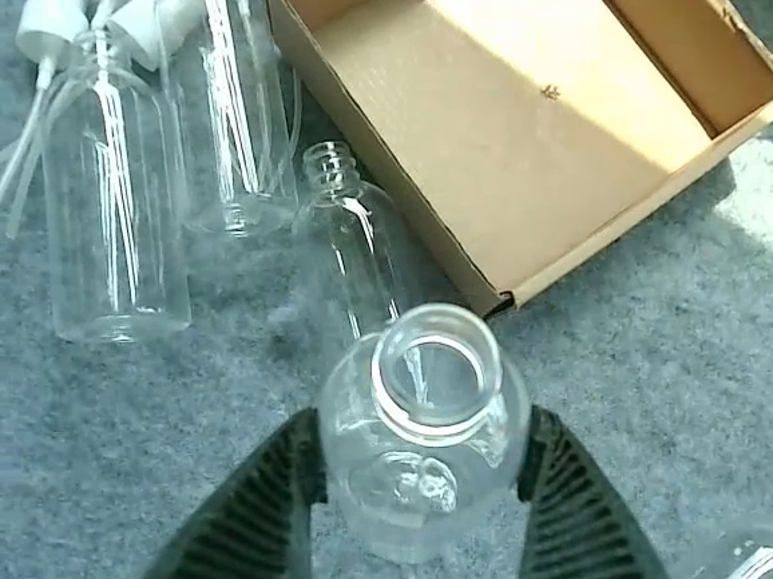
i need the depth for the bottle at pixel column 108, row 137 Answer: 23.9 centimeters
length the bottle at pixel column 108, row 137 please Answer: 12.2 centimeters
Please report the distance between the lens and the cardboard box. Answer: 26.7 centimeters
